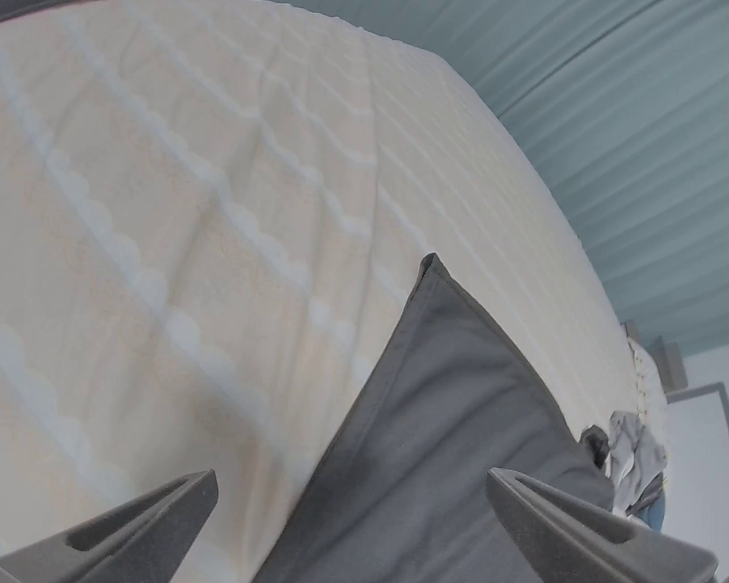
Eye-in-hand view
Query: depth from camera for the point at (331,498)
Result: 0.137 meters from the camera.
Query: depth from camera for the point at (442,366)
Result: 0.232 meters from the camera.
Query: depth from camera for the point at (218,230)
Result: 0.171 meters from the camera.
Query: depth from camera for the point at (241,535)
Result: 0.108 meters from the camera.
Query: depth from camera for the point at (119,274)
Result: 0.126 meters from the camera.
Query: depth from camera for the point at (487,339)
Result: 0.287 meters from the camera.
